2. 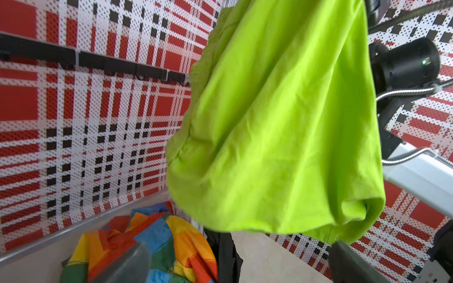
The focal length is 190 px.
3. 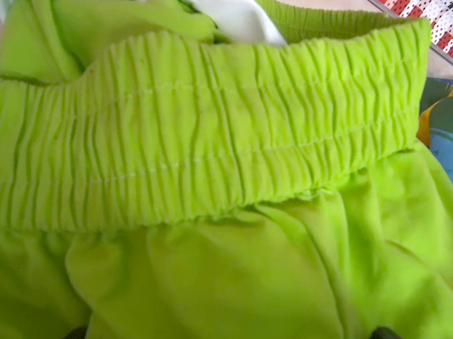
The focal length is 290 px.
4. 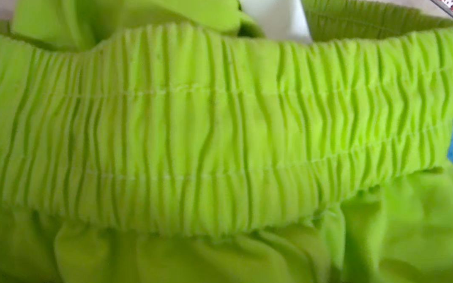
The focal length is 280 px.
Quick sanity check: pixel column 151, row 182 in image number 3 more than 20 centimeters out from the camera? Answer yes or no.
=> no
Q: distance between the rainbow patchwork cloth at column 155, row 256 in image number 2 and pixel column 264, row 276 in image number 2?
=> approximately 34.0 centimeters
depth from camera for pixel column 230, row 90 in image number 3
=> approximately 8.6 centimeters
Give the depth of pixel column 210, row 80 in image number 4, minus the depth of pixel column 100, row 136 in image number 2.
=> -49.5 centimeters
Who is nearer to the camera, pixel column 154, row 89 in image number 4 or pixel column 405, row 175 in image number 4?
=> pixel column 154, row 89 in image number 4
